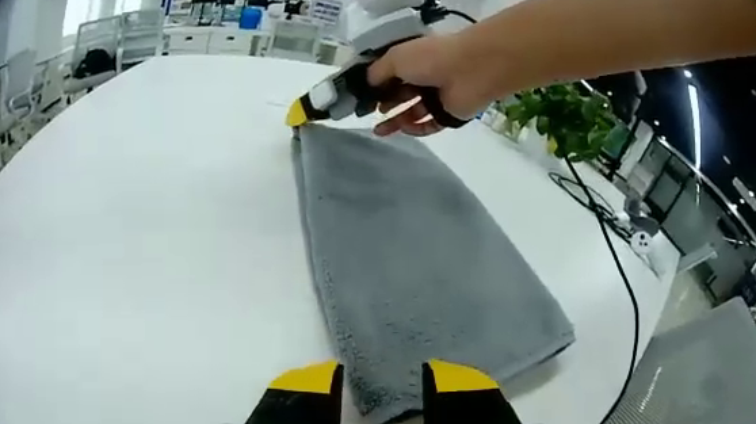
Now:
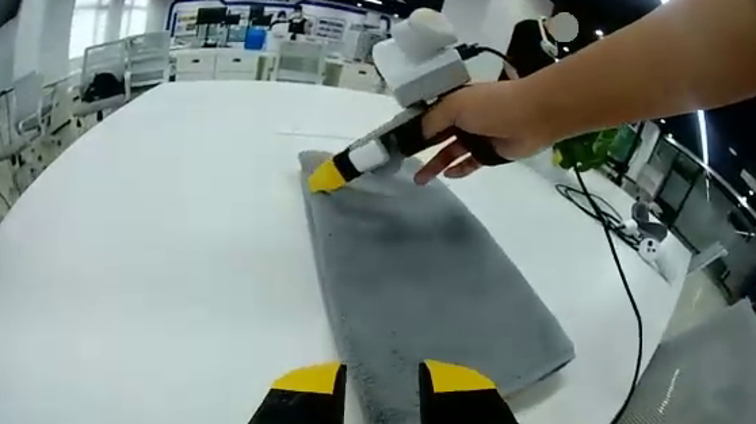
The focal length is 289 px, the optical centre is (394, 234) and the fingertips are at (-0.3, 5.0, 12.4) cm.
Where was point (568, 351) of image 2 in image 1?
[567, 334]
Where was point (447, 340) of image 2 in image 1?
[443, 314]
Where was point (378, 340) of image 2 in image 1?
[370, 311]
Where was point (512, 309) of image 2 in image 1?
[508, 285]
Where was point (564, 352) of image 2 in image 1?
[563, 335]
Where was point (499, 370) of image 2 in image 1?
[497, 350]
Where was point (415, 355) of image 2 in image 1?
[409, 329]
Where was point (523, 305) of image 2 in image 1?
[520, 281]
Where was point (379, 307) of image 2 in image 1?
[370, 275]
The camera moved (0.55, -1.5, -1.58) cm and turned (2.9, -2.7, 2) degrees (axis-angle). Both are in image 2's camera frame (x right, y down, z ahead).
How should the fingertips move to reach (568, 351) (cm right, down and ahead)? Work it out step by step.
Match in image 1: (567, 334)
Lens distortion: too large to triangulate
Depth by eye ≈ 18.7 cm
Right of the camera ≈ 14.0 cm
Down from the camera ≈ 9.4 cm
From the fingertips = (right, down, depth) - fingertips = (14.0, 9.4, 18.7) - (-0.3, 5.0, 12.4) = (14.3, 4.4, 6.3) cm
Between the fingers? no
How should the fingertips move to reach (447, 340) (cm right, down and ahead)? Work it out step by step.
Match in image 1: (443, 314)
Lens distortion: too large to triangulate
Depth by eye ≈ 18.3 cm
Right of the camera ≈ 3.6 cm
Down from the camera ≈ 7.1 cm
From the fingertips = (right, down, depth) - fingertips = (3.6, 7.1, 18.3) - (-0.3, 5.0, 12.4) = (3.9, 2.1, 5.9) cm
Between the fingers? no
